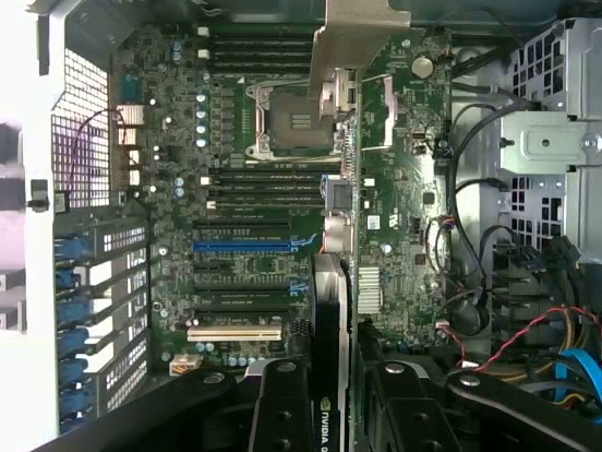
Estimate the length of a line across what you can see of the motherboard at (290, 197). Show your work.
True span: about 28.1 cm
Endpoints: (145, 200), (444, 195)
Span in the image = sqrt((444 - 145)^2 + (200 - 195)^2) = 299 px
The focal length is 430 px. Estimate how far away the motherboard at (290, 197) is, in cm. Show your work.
Depth = focal length * true span / span in the image = 430 * 28.1 / 299 = 40.4 cm
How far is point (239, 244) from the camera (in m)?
0.394
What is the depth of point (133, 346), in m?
0.362
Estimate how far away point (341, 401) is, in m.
0.131
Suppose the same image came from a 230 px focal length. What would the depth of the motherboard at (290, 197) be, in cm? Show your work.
Depth = focal length * true span / span in the image = 230 * 28.1 / 299 = 21.6 cm
